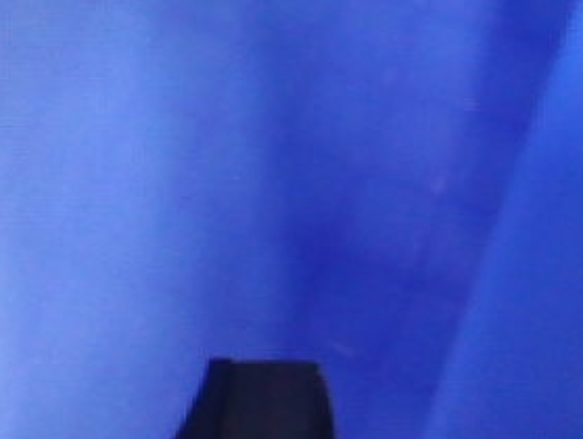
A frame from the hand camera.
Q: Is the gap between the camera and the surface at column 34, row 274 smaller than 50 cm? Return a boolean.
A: True
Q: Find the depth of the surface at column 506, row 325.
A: Approx. 8.9 cm
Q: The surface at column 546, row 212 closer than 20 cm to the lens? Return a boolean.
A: True
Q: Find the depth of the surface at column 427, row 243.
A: Approx. 24.2 cm
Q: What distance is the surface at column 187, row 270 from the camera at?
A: Approx. 25.4 cm
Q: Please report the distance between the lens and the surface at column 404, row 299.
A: Approx. 23.9 cm
